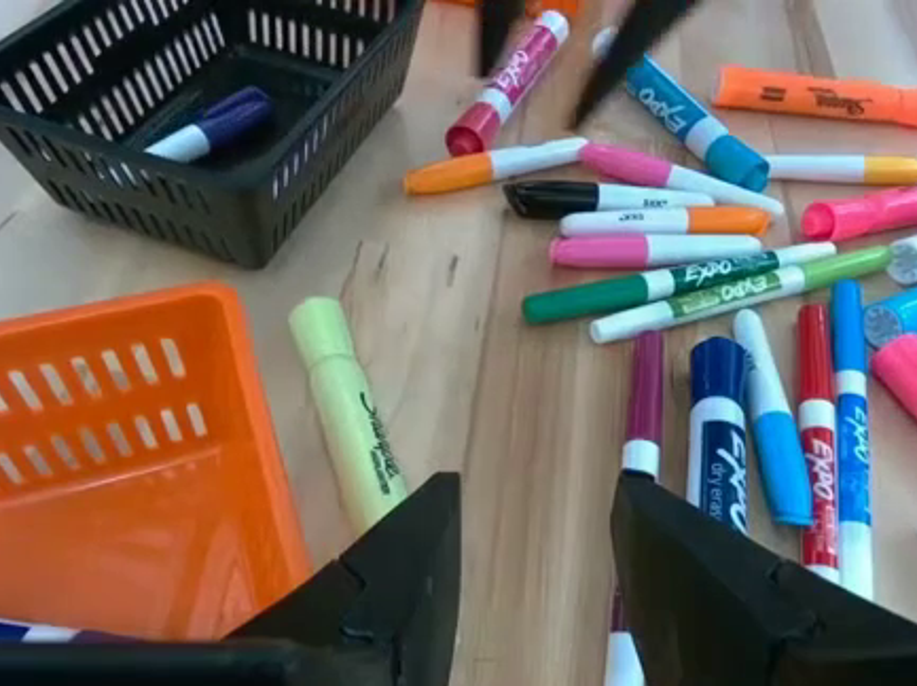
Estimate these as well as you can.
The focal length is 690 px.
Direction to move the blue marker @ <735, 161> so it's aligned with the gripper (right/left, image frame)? left
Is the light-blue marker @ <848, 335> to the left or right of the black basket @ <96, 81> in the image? right
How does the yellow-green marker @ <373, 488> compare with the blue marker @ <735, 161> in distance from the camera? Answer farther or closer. closer
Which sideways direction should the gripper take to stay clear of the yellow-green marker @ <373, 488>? right
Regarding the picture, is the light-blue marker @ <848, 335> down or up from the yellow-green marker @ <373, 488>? up
